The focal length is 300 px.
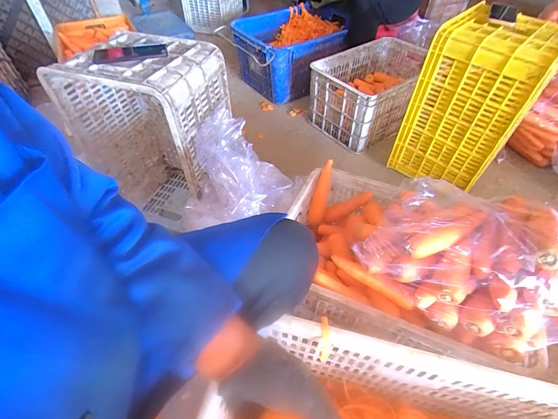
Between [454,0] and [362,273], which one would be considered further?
[454,0]

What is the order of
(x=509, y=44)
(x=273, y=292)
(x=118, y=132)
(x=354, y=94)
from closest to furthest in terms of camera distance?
(x=273, y=292)
(x=509, y=44)
(x=118, y=132)
(x=354, y=94)

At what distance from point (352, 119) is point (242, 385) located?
1.099 meters

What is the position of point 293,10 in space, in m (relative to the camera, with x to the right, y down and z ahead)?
(0.080, -1.085, 1.655)

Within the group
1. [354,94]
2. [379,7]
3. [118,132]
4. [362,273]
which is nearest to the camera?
[362,273]

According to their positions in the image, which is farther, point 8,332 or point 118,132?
point 118,132

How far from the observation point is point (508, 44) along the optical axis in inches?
31.00

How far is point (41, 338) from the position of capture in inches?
7.40

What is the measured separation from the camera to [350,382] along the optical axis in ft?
2.043

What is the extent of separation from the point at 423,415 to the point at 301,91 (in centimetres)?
135.3

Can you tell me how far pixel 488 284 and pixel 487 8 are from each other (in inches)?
36.46

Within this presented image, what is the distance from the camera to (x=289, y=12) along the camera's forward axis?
1.621m

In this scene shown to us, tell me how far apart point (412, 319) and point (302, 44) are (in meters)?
1.230

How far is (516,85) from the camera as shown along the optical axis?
2.524 feet

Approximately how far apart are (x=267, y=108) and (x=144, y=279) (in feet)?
4.380

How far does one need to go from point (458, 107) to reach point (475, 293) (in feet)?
2.214

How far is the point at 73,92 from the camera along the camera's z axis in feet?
2.638

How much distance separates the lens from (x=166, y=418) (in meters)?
0.549

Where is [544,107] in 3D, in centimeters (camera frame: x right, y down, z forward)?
(94.0, -35.9, 105.9)

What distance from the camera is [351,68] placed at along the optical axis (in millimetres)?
1393

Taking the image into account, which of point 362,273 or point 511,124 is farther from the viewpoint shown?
point 511,124

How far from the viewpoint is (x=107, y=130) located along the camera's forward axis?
3.041 ft

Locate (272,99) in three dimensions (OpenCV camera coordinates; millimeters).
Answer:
(-34, -556, 1540)
